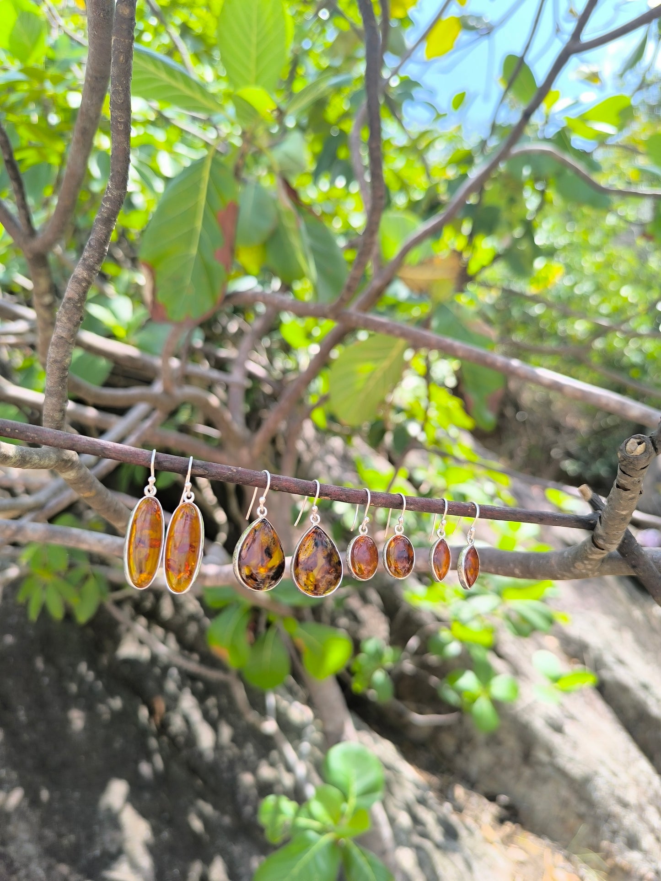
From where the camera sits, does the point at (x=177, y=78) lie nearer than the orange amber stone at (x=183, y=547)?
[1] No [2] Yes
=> [1] No
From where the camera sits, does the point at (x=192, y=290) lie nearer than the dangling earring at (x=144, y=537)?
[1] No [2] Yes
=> [1] No
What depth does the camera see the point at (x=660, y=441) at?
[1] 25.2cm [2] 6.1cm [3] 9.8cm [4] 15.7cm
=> [1] 25.2cm
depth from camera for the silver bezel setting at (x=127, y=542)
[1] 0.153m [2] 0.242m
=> [2] 0.242m
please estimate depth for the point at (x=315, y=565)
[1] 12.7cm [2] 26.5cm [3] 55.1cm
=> [2] 26.5cm
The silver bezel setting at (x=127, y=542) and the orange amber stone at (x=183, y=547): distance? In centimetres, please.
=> 2.0cm
